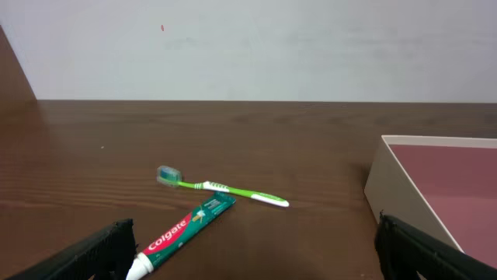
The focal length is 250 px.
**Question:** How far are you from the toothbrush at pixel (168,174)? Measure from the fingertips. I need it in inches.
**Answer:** 11.2

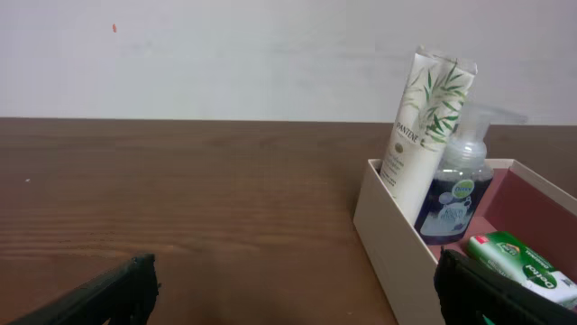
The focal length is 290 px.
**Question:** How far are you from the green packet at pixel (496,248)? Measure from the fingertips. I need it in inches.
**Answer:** 12.1

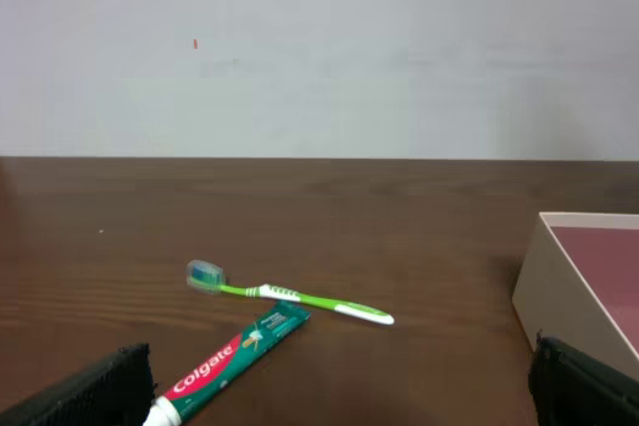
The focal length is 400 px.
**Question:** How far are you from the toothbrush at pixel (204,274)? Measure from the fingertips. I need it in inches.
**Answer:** 11.3

